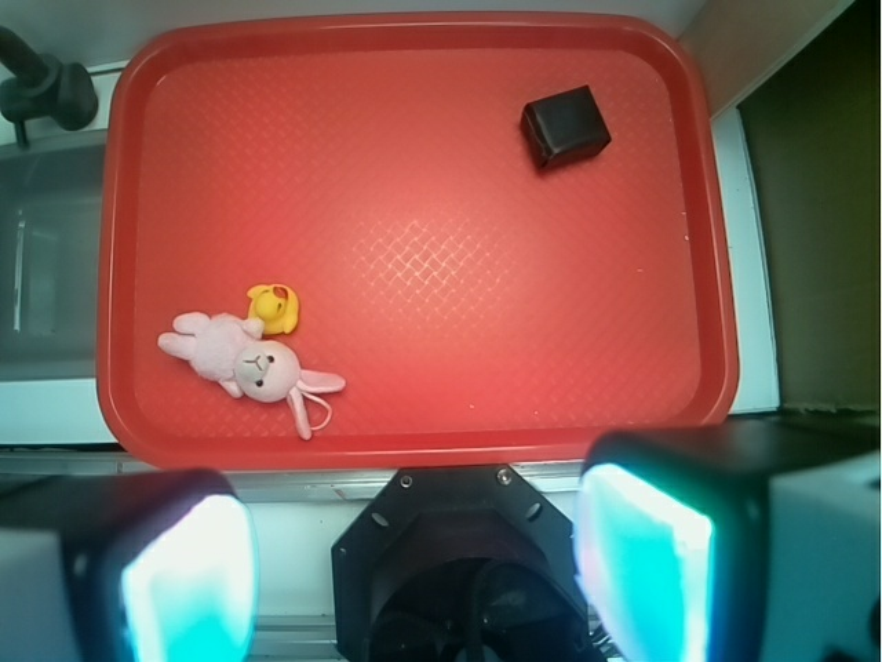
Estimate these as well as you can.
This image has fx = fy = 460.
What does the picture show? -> A robot gripper's view of a red tray holding a pink plush bunny, a small yellow duck and a black block.
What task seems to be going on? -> A gripper seems to be about to pick up or move small objects.
Can you estimate how wide the small black block at (565,127) actually is (cm)? -> 5.2
In the real world, how wide is the yellow duck at (274,308) (cm)? -> 3.0
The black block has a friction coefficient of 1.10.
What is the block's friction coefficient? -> The block's friction coefficient is 1.10.
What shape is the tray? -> Rectangle with rounded corners
